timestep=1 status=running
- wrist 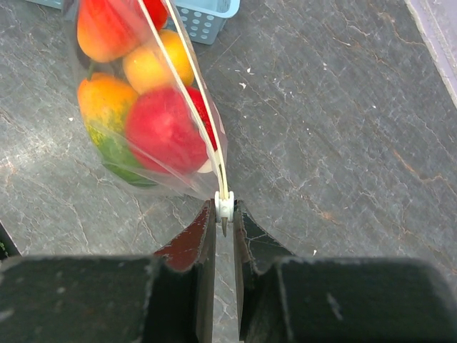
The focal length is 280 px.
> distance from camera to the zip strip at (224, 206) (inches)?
5.4
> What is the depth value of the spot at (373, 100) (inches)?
18.0
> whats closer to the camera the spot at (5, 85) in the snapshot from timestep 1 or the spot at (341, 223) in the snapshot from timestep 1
spot at (5, 85) in the snapshot from timestep 1
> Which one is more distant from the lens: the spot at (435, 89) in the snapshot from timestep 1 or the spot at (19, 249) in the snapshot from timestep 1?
spot at (435, 89) in the snapshot from timestep 1
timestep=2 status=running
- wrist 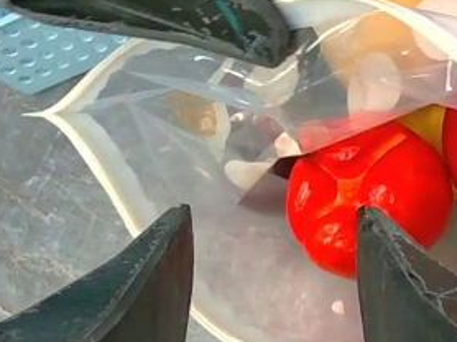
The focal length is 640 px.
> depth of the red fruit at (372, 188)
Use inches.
9.1
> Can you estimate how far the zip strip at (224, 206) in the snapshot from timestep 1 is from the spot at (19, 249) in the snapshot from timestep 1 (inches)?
12.4
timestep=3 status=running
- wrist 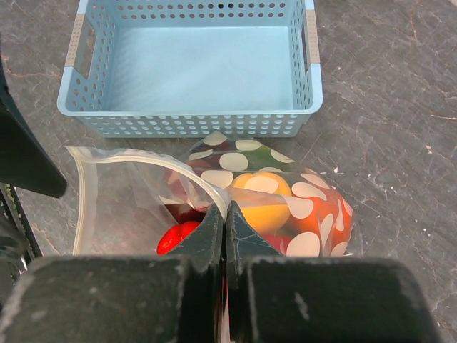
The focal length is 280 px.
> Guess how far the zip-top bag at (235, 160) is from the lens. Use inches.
10.8
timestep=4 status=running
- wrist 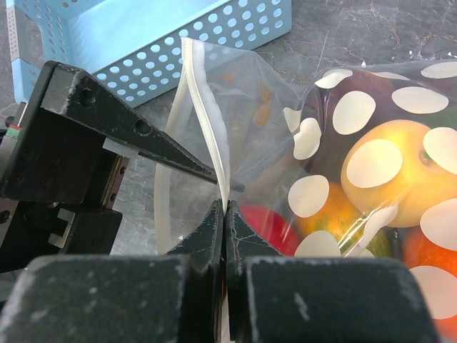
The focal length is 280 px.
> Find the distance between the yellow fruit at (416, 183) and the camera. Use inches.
5.6
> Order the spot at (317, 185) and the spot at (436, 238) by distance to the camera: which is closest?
spot at (436, 238)
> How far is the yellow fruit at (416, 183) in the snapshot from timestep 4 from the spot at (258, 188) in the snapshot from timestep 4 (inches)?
3.8
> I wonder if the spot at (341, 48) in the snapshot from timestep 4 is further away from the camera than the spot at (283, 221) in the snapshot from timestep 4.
yes
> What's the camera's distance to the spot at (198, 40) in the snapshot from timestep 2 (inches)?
6.9
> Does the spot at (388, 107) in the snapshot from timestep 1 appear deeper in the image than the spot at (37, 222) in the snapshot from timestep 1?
yes
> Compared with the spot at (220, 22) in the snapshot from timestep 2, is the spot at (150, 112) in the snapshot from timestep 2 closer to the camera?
no
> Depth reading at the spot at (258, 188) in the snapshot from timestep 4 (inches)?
8.0
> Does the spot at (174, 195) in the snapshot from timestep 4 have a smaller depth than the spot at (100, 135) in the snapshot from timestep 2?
no
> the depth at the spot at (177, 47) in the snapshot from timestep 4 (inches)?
10.2
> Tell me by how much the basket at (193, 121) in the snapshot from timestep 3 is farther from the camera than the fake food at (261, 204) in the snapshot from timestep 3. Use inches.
4.7
